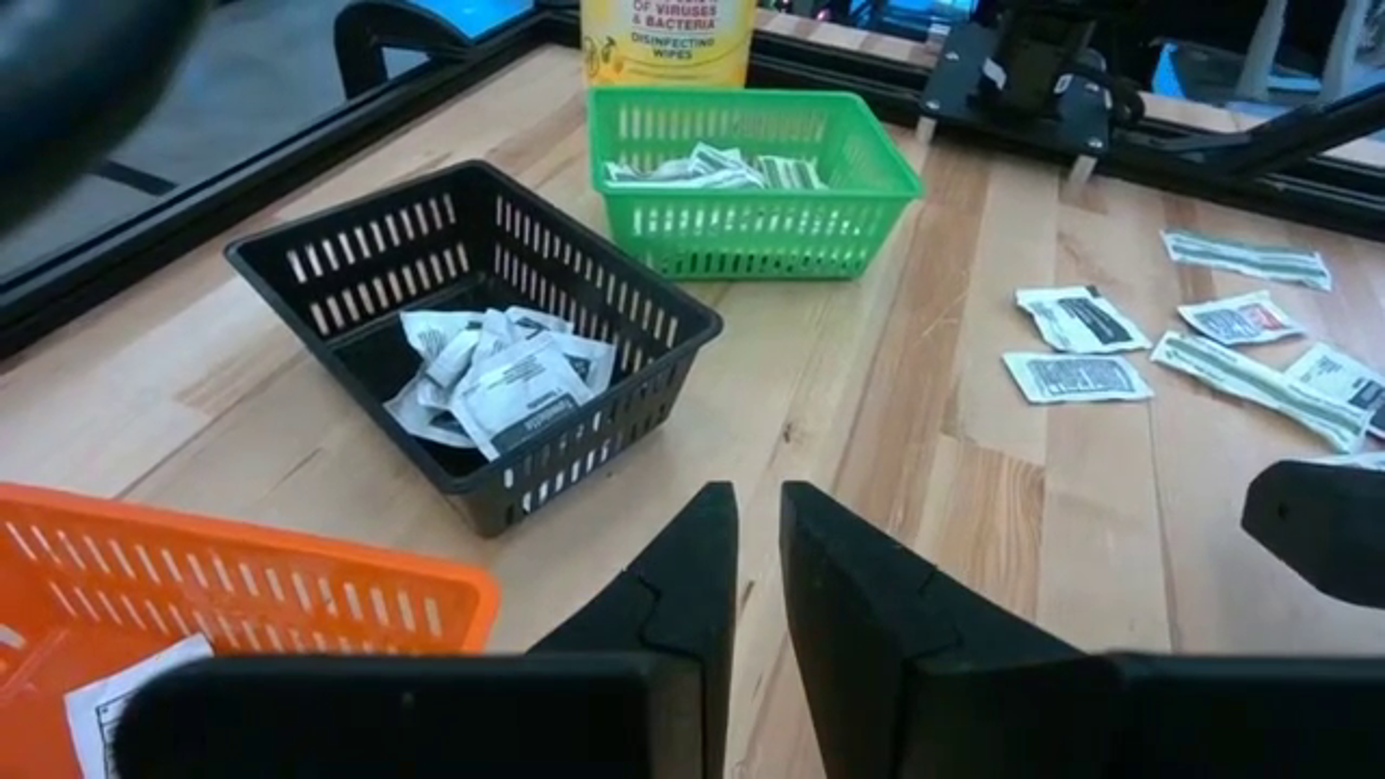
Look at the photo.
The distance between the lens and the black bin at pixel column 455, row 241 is 33 cm.
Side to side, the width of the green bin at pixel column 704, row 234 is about 15 cm.
